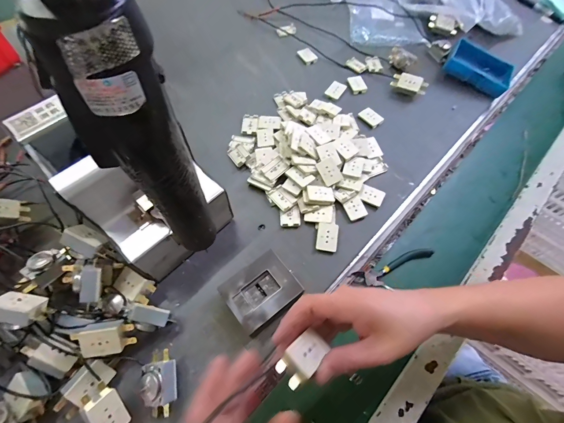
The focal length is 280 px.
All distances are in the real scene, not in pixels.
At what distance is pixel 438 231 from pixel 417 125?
18.2 centimetres

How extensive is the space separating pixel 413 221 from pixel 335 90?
10.28 inches

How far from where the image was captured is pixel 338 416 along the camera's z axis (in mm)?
353

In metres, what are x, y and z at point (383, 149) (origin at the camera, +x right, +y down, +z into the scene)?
(0.163, -0.099, 0.458)

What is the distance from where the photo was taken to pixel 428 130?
0.469m

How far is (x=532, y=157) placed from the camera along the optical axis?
486mm

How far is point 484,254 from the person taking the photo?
0.417 meters

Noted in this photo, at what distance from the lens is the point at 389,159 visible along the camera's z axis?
445 millimetres

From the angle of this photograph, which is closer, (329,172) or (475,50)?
(329,172)

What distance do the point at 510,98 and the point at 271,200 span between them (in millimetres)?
542

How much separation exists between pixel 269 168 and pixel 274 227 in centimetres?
9.0

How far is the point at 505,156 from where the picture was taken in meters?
0.492

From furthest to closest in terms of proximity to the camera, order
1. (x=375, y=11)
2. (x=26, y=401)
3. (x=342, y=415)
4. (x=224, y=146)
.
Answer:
(x=375, y=11) → (x=224, y=146) → (x=342, y=415) → (x=26, y=401)

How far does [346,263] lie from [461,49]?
0.450m

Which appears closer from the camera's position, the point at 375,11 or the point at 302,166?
the point at 302,166

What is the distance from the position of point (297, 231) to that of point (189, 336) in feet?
0.600

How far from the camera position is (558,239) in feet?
2.535

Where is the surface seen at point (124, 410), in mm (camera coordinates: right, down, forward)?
(-152, 193, 276)

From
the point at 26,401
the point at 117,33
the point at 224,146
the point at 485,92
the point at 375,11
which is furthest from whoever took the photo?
the point at 375,11

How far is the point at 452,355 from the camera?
14.02 inches

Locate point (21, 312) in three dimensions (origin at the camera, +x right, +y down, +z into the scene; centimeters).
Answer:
(-24.6, 9.5, 26.9)

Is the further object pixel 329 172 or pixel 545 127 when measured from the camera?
pixel 545 127

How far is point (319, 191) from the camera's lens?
39.9 cm
